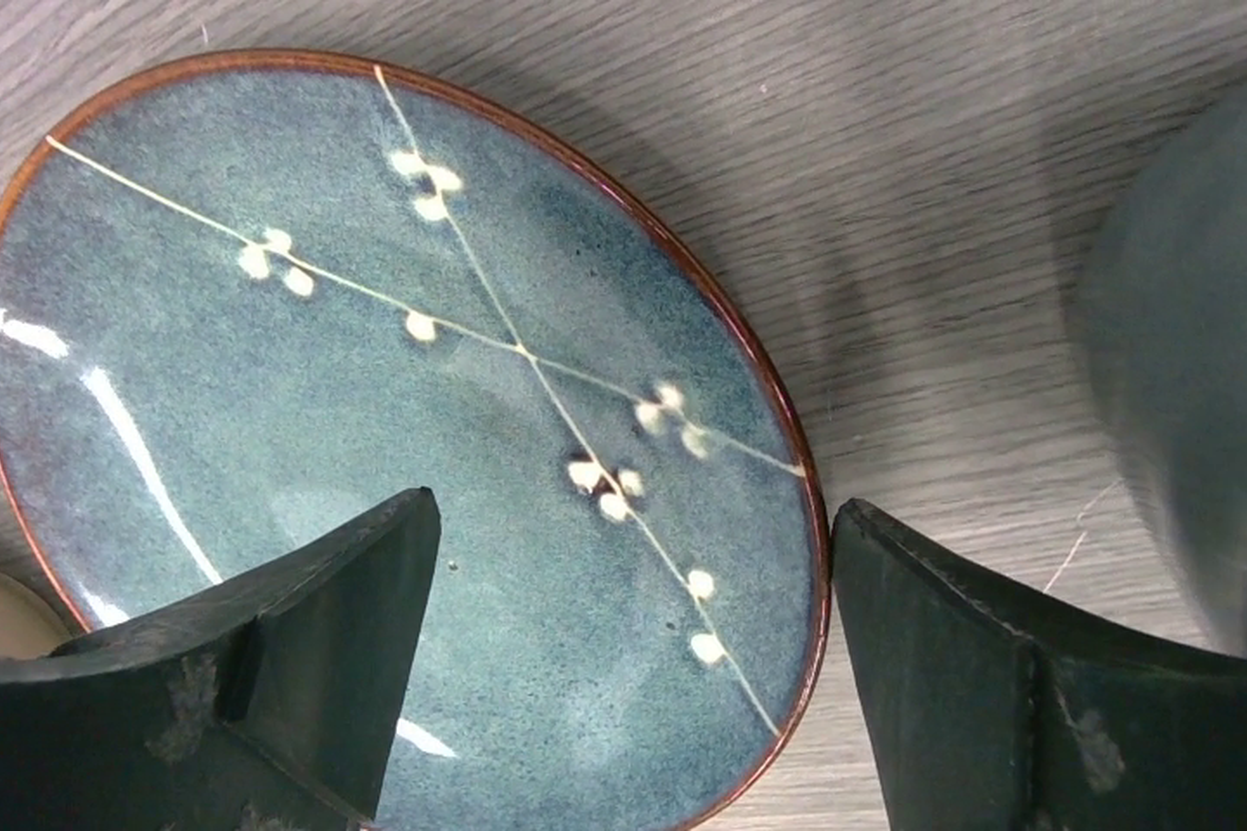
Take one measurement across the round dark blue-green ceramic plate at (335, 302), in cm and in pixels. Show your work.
Physical span ≈ 19.7 cm
Edge pixels: (17, 175), (800, 708)
Apparent span = sqrt((800 - 17)^2 + (708 - 175)^2) = 947 px
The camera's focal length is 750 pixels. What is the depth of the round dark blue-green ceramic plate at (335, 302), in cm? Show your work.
Depth = focal length * physical span / apparent span = 750 * 19.7 / 947 = 15.6 cm
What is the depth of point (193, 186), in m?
0.153
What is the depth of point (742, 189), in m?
0.145
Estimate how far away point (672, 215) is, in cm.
15.0
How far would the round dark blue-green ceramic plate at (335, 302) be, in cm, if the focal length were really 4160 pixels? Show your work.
Depth = focal length * physical span / apparent span = 4160 * 19.7 / 947 = 86.5 cm
